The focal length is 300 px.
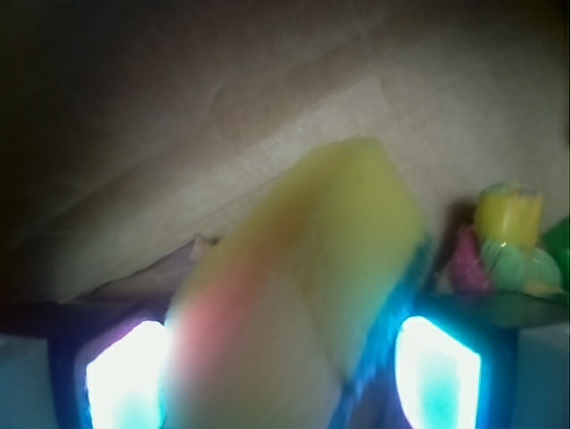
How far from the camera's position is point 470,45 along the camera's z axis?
0.251ft

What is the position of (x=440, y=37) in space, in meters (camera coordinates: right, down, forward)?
(0.047, -0.050, 0.076)

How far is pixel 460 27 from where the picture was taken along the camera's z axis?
76mm

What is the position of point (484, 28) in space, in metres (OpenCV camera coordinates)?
(0.061, -0.055, 0.076)

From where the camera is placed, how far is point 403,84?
7.9 centimetres

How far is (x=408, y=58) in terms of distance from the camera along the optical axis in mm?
77

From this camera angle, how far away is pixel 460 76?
0.255ft

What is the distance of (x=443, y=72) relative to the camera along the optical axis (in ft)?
0.255

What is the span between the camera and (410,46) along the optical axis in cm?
7.7

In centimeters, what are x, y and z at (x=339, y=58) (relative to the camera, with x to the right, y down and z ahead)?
(1.8, -4.3, 7.7)

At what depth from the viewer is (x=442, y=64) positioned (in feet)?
0.254

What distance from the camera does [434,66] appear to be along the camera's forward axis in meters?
0.077
